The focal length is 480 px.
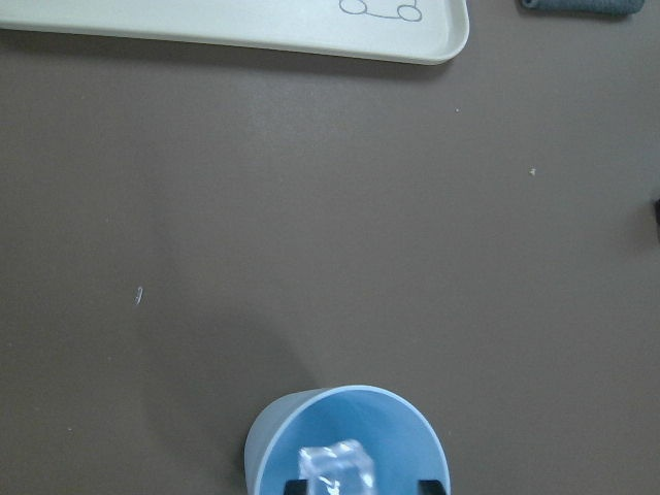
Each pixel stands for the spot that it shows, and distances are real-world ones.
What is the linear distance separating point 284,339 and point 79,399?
0.326ft

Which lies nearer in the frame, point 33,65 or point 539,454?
point 33,65

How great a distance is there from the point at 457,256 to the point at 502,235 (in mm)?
39

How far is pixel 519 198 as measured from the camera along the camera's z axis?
32.5cm

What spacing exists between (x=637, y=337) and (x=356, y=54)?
0.897 feet

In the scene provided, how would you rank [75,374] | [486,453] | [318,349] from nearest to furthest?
[75,374] < [318,349] < [486,453]

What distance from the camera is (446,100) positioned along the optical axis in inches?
12.62

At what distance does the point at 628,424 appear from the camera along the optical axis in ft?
1.045

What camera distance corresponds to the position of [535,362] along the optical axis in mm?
304

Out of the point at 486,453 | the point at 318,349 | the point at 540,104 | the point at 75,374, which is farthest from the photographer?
the point at 540,104

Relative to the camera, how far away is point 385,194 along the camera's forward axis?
0.292 metres

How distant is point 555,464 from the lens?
0.294m

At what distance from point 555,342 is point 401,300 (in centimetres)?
11.3

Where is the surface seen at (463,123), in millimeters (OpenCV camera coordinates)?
(89, -85, 322)

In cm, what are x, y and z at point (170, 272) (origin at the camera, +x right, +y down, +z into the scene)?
(-8.1, 1.1, 24.3)

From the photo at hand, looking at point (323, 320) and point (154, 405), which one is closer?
point (154, 405)

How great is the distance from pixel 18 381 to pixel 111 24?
18.6 cm

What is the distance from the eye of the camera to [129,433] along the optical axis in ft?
0.733

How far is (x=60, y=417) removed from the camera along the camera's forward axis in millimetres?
216

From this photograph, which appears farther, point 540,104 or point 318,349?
point 540,104

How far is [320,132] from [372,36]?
0.078 metres

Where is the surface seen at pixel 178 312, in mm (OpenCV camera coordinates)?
(-76, 31, 241)

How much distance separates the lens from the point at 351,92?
0.298m
